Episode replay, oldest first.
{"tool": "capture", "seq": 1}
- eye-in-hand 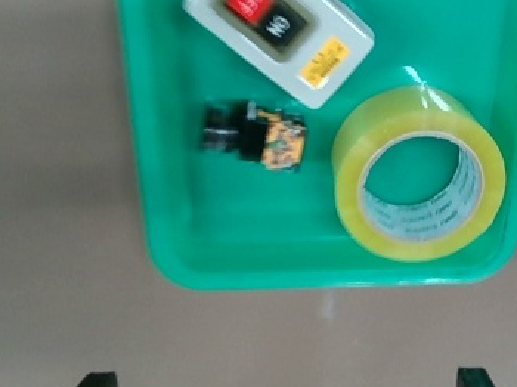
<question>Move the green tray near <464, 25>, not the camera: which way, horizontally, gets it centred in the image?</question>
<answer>left</answer>
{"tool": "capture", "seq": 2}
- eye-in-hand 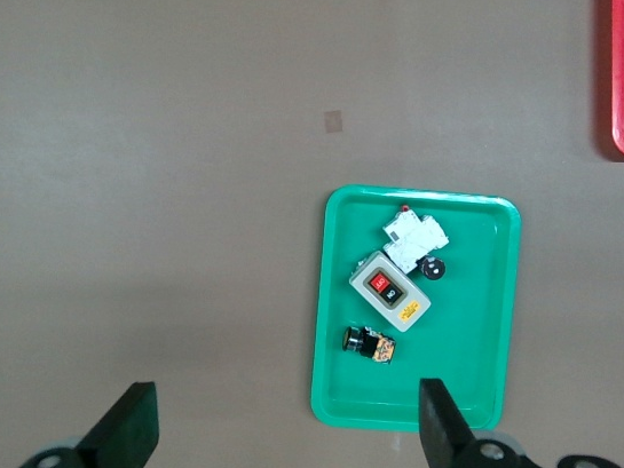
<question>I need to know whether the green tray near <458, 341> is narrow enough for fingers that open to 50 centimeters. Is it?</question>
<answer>yes</answer>
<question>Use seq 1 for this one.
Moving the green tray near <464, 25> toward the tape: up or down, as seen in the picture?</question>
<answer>down</answer>
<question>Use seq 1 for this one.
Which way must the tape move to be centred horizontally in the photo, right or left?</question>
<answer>left</answer>
